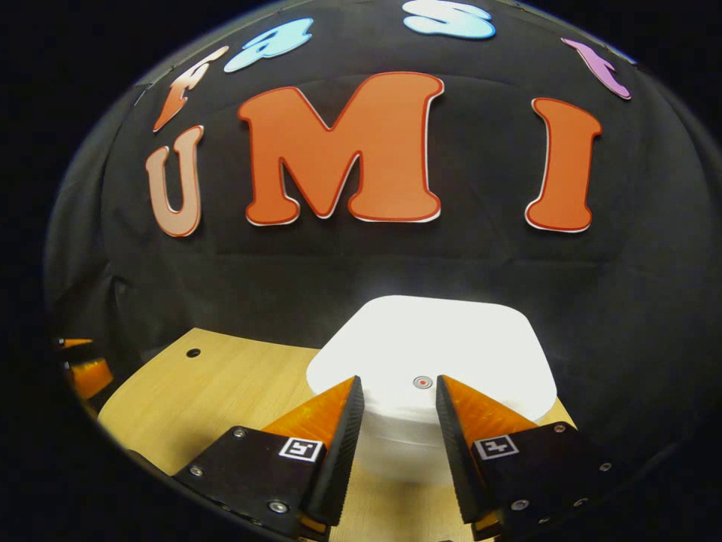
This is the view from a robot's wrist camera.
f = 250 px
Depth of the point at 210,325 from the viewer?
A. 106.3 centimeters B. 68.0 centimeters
B.
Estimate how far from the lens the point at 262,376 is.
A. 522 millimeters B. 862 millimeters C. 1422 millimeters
A.
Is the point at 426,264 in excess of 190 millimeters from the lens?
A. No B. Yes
B.
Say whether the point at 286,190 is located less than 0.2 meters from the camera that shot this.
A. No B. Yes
A.
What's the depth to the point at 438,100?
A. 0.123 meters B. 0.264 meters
B.
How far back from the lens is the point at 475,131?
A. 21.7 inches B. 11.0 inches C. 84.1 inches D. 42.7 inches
B.
